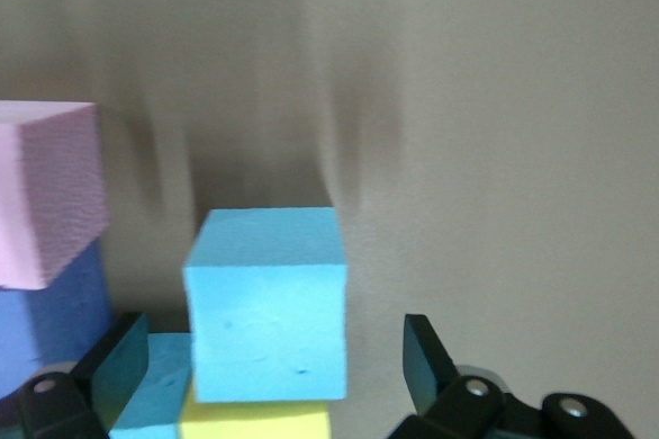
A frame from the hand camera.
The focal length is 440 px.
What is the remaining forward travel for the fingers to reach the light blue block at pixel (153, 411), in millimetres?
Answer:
10 millimetres
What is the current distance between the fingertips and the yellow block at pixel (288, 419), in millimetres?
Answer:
32 millimetres
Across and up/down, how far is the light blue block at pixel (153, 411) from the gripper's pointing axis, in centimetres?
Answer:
left: 5.1 centimetres, down: 3.6 centimetres
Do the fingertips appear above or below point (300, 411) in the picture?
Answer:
above
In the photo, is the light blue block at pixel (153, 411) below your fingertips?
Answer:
yes
